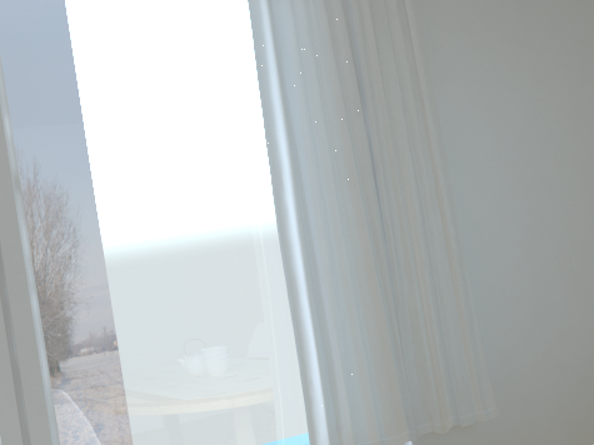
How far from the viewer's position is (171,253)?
3.97 meters

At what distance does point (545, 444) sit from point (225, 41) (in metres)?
2.05

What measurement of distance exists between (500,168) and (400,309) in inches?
31.0

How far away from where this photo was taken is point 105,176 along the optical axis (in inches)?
154

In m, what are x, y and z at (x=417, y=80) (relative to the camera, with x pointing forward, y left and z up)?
(4.27, -0.47, 0.55)

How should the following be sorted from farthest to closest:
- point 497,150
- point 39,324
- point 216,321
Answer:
point 497,150
point 216,321
point 39,324

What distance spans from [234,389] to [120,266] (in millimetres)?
600

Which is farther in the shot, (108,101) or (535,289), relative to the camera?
(535,289)

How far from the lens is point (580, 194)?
182 inches

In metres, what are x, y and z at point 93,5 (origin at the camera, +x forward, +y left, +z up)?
(3.93, 0.70, 0.75)

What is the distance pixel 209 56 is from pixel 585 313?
189 cm

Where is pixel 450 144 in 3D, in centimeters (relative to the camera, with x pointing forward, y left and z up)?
(438, -61, 31)

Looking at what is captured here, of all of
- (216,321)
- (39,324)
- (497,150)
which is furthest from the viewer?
(497,150)

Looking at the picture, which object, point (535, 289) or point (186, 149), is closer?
point (186, 149)

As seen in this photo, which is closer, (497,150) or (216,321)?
(216,321)

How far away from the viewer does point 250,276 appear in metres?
4.09

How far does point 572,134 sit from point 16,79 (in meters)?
2.25

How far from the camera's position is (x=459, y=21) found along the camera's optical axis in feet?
14.6

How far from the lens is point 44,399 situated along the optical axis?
12.2 feet

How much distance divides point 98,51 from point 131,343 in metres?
1.01

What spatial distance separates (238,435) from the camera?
402cm

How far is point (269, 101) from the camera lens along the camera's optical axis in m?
4.04

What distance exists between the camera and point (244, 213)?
13.4 ft
